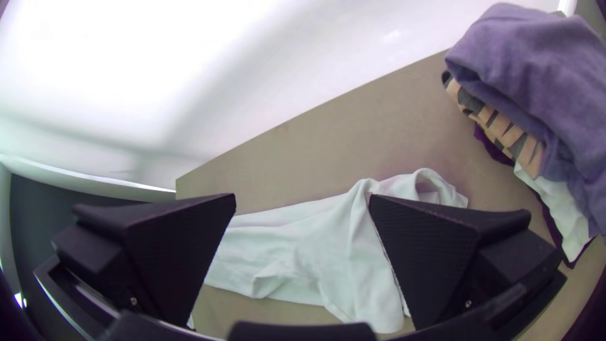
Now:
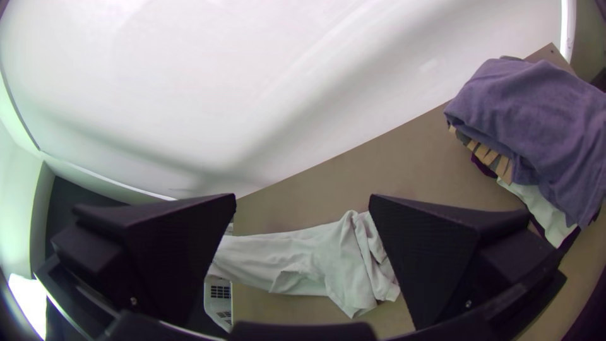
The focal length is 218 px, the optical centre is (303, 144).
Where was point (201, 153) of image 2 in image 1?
[128, 128]
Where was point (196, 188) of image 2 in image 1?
[136, 168]
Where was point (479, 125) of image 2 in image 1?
[503, 84]
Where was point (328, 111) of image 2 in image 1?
[269, 64]
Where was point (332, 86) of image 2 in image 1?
[273, 28]
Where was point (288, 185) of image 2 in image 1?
[227, 161]
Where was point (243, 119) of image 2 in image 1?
[163, 80]
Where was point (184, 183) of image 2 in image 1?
[122, 164]
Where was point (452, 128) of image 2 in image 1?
[454, 86]
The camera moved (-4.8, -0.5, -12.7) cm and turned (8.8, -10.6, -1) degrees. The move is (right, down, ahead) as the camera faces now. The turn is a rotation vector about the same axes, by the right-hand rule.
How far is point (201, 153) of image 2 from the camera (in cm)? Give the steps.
In image 1: (128, 128)
Lens distortion: too large to triangulate
Depth ≈ 63.5 cm
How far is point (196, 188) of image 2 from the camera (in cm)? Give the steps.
In image 1: (136, 168)
Lens distortion: too large to triangulate
Depth ≈ 88.4 cm
